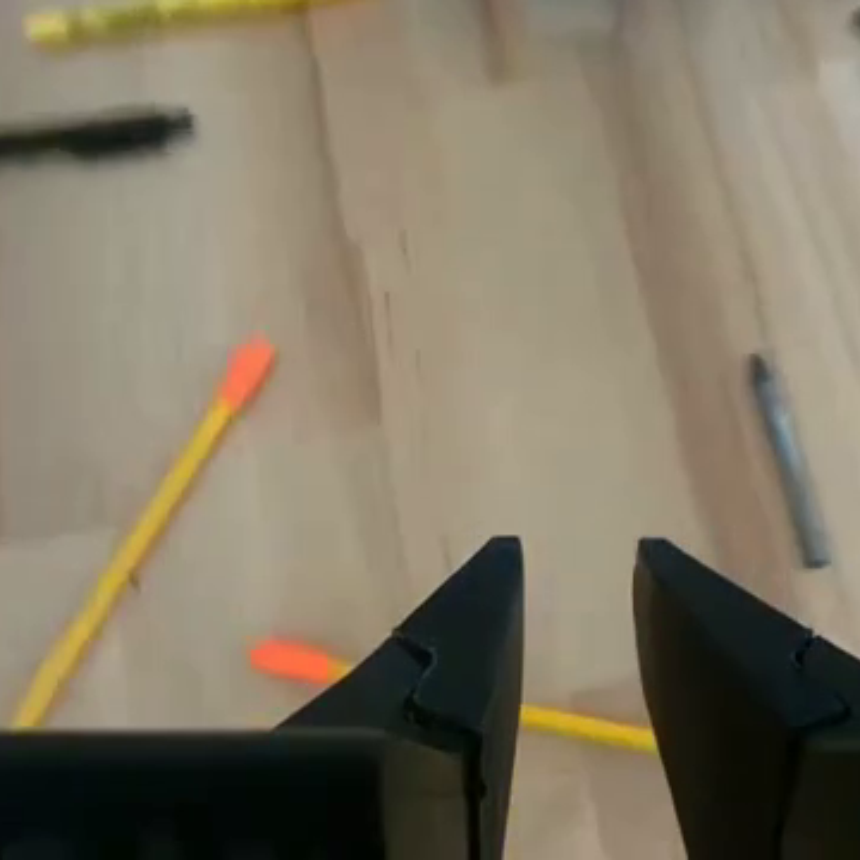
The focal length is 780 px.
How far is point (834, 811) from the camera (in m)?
0.056
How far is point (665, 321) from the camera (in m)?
0.312
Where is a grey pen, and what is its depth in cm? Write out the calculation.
Pixel: (765, 381)
Edges: (759, 355), (819, 566)
Size in pixels = sqrt((819 - 759)^2 + (566 - 355)^2) = 219 px
True size ≈ 8.6 cm
Distance = focal length * true size / size in pixels = 780 * 8.6 / 219 = 30.6 cm
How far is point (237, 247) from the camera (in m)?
0.283
